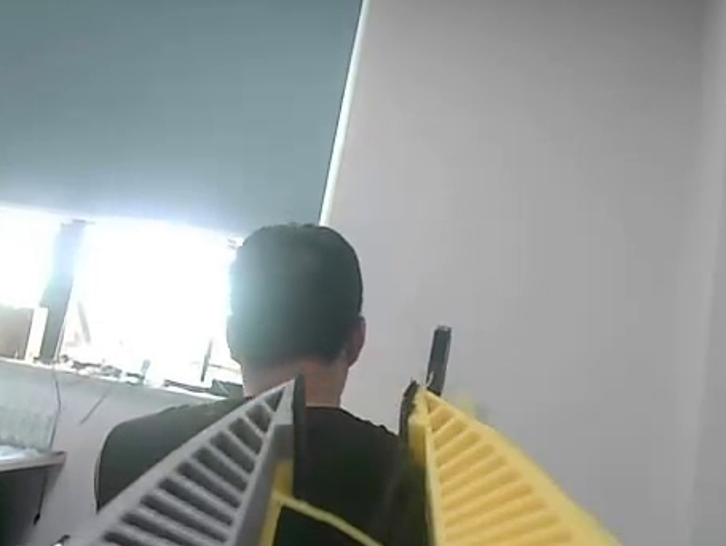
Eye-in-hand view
From where this photo was taken, how far away is the point at (31, 221) in m? A rough figure will do.
About 2.3m
how far away is the point at (586, 176) from the camera in this shot
Use m. A rough figure will do.
About 1.8m
How far away does the point at (686, 463) sit from the point where this was shot in m? A rough figure will do.
About 1.5m
Less than 1m between the lens and the point at (150, 13)? Return a boolean.
False
Is it the case that the point at (3, 332) is closer to the camera than the point at (512, 123)? Return a boolean.
False
